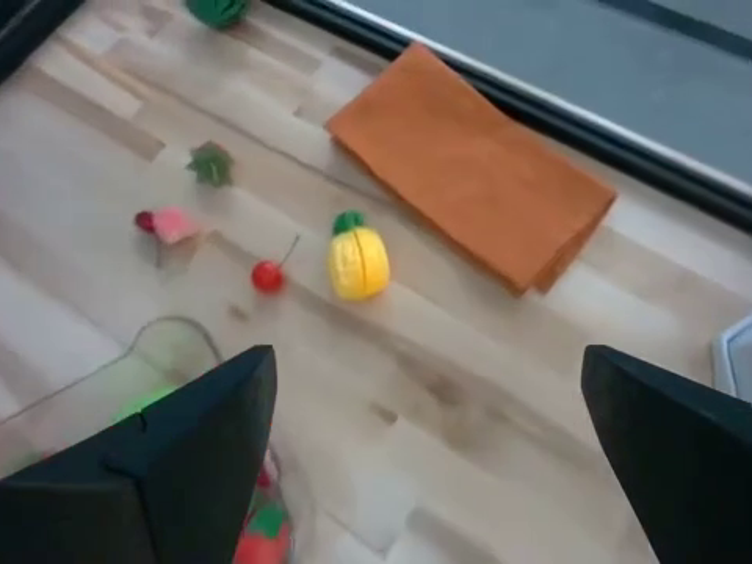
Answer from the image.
Straight-line range from the fingertips to the yellow toy pineapple: 28.0 cm.
Compared with the jaws, the orange cloth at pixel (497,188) is off to the right.
